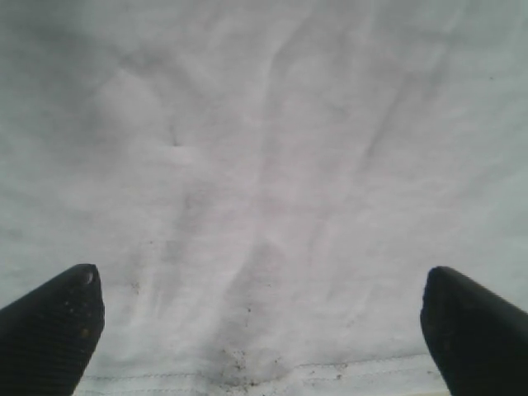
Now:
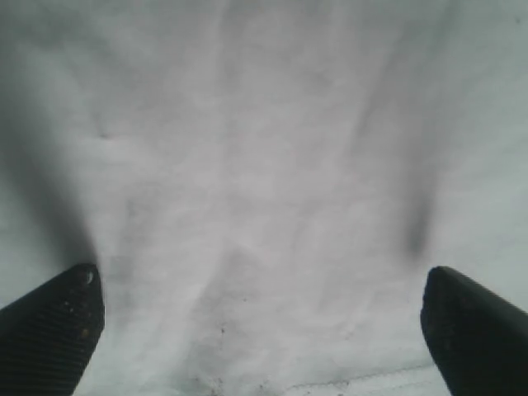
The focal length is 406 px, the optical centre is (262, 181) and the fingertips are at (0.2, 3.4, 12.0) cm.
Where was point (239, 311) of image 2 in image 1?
[264, 295]
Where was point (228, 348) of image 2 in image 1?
[252, 326]
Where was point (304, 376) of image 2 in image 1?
[310, 357]
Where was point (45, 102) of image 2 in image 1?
[134, 114]
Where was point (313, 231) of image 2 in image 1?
[328, 230]
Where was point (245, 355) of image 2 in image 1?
[265, 333]
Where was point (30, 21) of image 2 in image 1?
[128, 48]
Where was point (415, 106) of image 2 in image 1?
[415, 135]
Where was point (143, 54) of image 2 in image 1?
[211, 82]
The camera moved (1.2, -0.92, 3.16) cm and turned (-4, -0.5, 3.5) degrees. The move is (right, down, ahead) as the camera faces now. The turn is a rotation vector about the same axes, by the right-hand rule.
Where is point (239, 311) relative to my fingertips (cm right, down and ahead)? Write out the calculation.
Match in image 1: (264, 295)
Lens distortion: small
Without the rotation = (264, 295) rotated by (4, 0.5, -3.5) degrees = (273, 265)
Disparity in y = 265 − 311 = -46 px
Pixels from centre = 265 − 181 = 84 px
Depth = (focal length × move down − pixels from centre × move ahead) ÷ disparity = (406 × (-0.92) − 84 × 3.16) ÷ (-46) = (-373.52 − 265.44) ÷ (-46) = -638.96 ÷ (-46) = 13.9 cm
Right of the camera = (x − centre x) × depth ÷ focal length = (239 − 262) × 13.9 ÷ 406 = -0.8 cm
Down from the camera = (y − centre y) × depth ÷ focal length = (311 − 181) × 13.9 ÷ 406 = 4.5 cm
From the fingertips = (right, down, depth) − fingertips = (-0.8, 4.5, 13.9) − (0.2, 3.4, 12.0) = (-1.0, 1.1, 1.9) cm
Between the fingers? maybe
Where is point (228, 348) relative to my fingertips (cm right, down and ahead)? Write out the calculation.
Match in image 1: (252, 326)
Lens distortion: small
Without the rotation = (252, 326) rotated by (4, 0.5, -3.5) degrees = (264, 295)
Disparity in y = 295 − 348 = -53 px
Pixels from centre = 295 − 181 = 114 px
Depth = (focal length × move down − pixels from centre × move ahead) ÷ disparity = (406 × (-0.92) − 114 × 3.16) ÷ (-53) = (-373.52 − 360.24) ÷ (-53) = -733.76 ÷ (-53) = 13.8 cm
Right of the camera = (x − centre x) × depth ÷ focal length = (228 − 262) × 13.8 ÷ 406 = -1.2 cm
Down from the camera = (y − centre y) × depth ÷ focal length = (348 − 181) × 13.8 ÷ 406 = 5.7 cm
From the fingertips = (right, down, depth) − fingertips = (-1.2, 5.7, 13.8) − (0.2, 3.4, 12.0) = (-1.4, 2.3, 1.8) cm
Between the fingers? no
